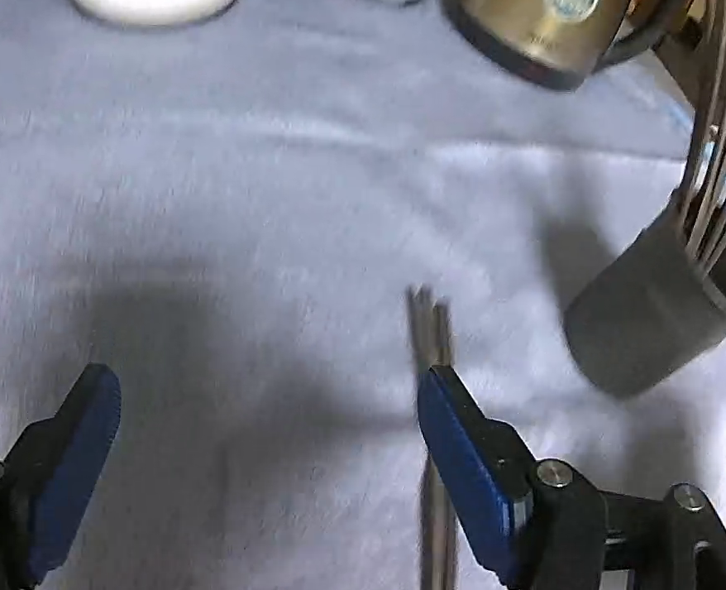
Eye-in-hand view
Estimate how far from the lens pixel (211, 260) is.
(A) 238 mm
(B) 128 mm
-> A
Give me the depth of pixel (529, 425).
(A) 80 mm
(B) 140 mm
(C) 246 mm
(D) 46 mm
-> C
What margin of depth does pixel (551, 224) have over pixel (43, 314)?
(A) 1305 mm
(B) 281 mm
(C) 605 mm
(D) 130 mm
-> D
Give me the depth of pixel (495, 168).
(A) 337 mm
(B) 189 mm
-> A
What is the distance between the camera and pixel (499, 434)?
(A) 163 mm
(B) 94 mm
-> B
